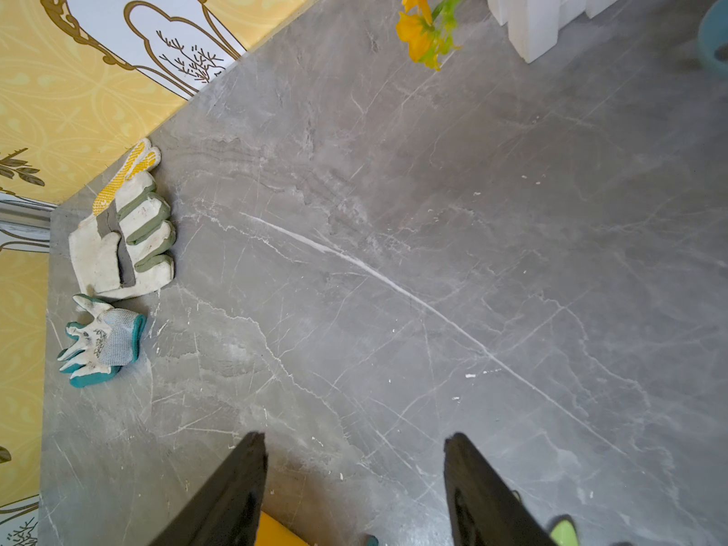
how far away is the point at (220, 302) from the camera in this shot
Measure in mm. Return JSON. Answer: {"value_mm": 327}
Of the point at (656, 170) and the point at (47, 16), which one is farther from the camera? Return JSON. Answer: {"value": "point at (47, 16)"}
Please tell me the depth of the point at (78, 217) as seen from the camera. Measure in mm. Return JSON. Answer: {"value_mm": 519}
Could you estimate how far the point at (437, 376) is from the camera? Measure in mm. Return JSON. Answer: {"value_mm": 217}
